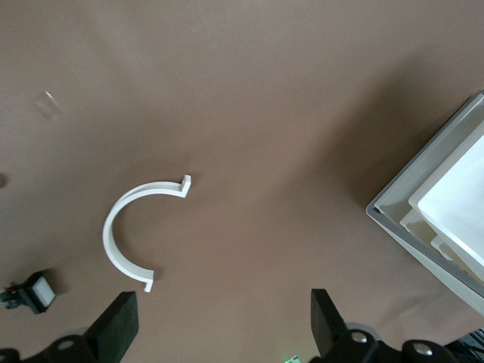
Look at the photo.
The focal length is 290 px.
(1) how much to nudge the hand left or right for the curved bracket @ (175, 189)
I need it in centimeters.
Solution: left by 8.6 cm
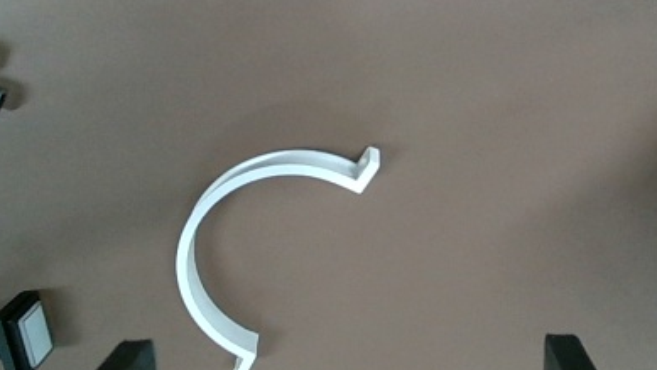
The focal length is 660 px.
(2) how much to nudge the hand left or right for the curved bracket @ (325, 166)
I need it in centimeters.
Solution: left by 3.7 cm
